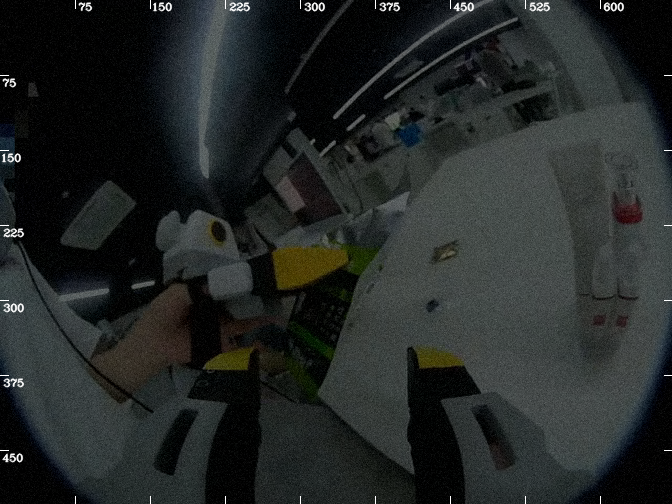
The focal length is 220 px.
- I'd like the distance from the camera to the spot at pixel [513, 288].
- around 23.8 cm
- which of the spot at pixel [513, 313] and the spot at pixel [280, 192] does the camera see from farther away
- the spot at pixel [280, 192]
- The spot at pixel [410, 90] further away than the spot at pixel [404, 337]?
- yes
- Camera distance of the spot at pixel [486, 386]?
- around 16.7 cm
